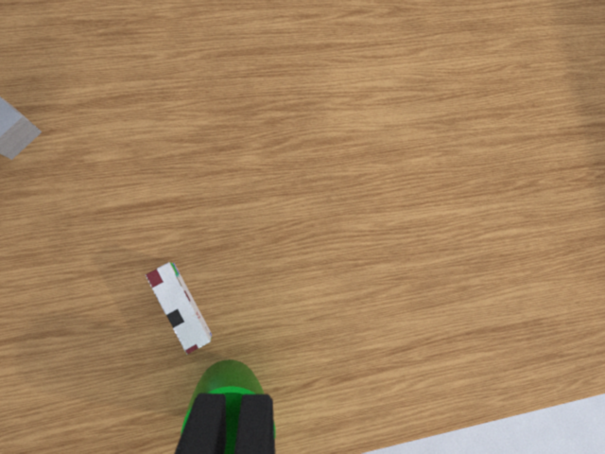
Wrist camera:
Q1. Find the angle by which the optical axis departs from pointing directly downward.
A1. 13 degrees

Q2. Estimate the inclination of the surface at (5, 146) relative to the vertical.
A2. 0 degrees

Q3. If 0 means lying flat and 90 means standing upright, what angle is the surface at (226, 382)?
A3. 90 degrees

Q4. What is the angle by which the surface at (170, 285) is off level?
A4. 0 degrees

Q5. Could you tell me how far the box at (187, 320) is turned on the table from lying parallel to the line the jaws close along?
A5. 61 degrees

